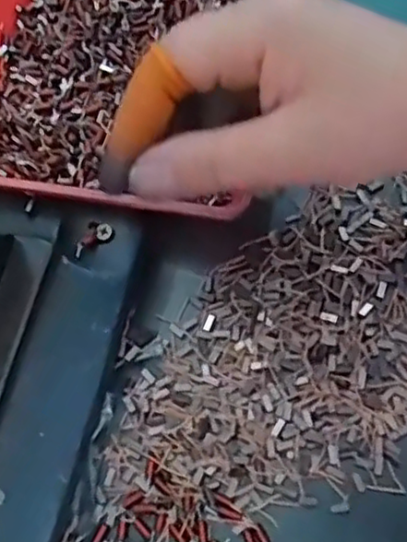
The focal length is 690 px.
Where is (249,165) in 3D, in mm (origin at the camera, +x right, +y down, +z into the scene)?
(15, -35, 224)

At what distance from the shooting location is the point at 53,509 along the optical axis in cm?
27.6

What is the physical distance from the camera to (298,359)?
0.300 metres

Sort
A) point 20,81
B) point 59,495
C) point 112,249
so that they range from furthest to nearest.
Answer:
point 20,81
point 112,249
point 59,495

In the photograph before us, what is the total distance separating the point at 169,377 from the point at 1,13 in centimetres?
22.5

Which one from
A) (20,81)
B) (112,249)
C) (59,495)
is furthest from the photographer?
(20,81)

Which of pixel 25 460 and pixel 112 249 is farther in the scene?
pixel 112 249

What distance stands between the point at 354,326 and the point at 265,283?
0.147 feet

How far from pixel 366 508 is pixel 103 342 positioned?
0.127 meters

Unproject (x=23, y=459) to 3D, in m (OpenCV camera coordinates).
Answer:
(-0.072, 0.075, 0.278)

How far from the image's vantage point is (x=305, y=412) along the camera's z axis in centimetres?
29.1

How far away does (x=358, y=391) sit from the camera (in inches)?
11.50

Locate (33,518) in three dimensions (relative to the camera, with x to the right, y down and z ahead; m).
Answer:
(-0.067, 0.097, 0.274)

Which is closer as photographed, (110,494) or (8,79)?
(110,494)

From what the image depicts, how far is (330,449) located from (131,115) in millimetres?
156

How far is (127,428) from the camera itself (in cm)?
30.1

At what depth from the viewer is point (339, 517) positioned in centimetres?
27.7

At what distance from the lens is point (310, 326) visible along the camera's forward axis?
1.000 ft

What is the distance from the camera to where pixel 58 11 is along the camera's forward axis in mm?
374

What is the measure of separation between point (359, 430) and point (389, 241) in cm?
8.8

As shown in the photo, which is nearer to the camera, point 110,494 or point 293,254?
point 110,494

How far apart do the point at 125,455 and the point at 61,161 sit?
5.63 inches

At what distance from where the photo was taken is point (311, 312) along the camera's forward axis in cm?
30.8
